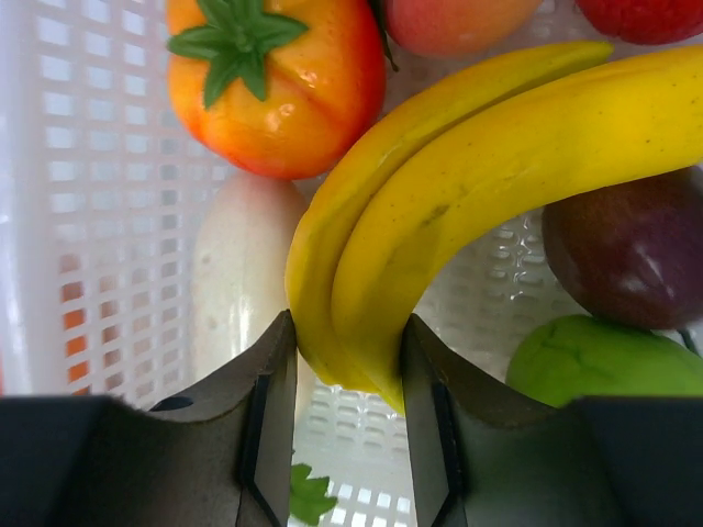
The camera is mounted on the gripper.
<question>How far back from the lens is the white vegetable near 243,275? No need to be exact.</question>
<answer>0.17m</answer>
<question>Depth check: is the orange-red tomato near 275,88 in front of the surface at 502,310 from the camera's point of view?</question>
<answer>yes</answer>
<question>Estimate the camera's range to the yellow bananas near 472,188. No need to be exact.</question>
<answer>0.10m</answer>
